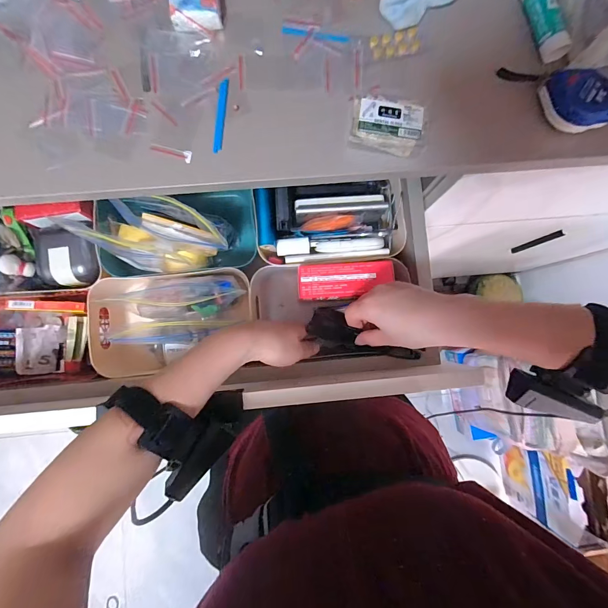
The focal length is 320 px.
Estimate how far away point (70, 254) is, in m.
0.401
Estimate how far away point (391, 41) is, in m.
0.339
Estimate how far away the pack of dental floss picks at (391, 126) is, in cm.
32.5
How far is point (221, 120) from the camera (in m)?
0.328
